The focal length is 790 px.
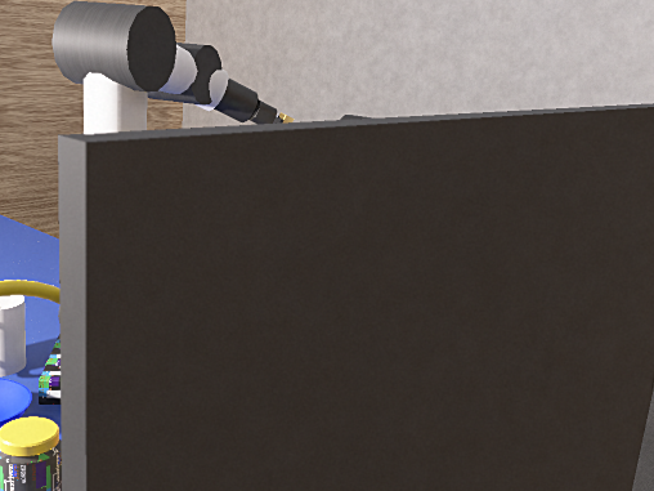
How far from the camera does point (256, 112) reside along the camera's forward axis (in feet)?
4.337

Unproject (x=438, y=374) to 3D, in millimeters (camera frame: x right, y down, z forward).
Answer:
(81, 93, 574)

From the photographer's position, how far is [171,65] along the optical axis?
91.5cm

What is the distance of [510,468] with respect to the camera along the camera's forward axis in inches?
28.44

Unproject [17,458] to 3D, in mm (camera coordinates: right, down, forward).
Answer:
(-324, 223, 813)

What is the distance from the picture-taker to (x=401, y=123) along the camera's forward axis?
1.528 feet

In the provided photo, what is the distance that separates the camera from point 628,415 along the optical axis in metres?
0.972

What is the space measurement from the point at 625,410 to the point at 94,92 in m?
0.722

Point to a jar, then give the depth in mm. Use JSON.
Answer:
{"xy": [28, 471], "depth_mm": 815}

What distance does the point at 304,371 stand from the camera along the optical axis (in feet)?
1.477

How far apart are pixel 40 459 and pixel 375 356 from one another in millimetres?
484

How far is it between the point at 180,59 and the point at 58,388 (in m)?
0.491

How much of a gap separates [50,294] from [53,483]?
316 mm

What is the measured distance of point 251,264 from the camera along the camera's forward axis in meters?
0.396

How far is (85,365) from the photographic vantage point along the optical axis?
1.087 feet
